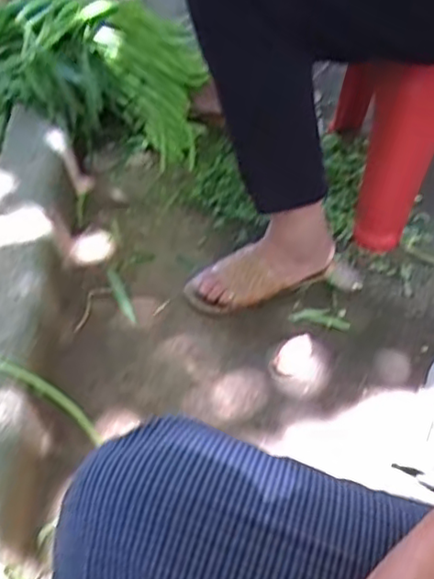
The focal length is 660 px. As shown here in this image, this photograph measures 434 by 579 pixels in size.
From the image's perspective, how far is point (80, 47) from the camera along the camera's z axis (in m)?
1.15

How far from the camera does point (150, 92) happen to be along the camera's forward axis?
1217 mm

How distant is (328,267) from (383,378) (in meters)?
0.21

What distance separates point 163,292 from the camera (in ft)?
3.28

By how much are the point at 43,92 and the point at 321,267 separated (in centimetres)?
53.8

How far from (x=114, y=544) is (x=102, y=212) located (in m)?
0.93

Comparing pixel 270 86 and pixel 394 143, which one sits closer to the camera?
pixel 270 86

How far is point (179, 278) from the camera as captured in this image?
3.346 ft

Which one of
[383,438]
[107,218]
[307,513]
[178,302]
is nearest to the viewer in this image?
[307,513]

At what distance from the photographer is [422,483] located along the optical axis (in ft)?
2.48

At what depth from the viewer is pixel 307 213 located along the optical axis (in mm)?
949

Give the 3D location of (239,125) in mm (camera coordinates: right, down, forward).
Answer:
(29, -212, 874)

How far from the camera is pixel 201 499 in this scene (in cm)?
25.4

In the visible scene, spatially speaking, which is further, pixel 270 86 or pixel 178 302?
pixel 178 302

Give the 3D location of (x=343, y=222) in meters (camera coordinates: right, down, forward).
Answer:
(0.214, -0.113, 1.115)

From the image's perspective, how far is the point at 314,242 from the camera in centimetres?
99.2

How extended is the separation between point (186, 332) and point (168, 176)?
13.52 inches

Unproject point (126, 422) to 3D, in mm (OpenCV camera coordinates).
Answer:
(-115, 169, 840)

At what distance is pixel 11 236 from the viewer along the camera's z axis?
0.93 m

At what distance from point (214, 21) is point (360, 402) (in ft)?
1.66

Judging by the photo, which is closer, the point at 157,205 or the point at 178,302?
the point at 178,302

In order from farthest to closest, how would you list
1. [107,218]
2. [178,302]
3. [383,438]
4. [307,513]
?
[107,218], [178,302], [383,438], [307,513]

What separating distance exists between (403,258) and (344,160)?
0.27 m
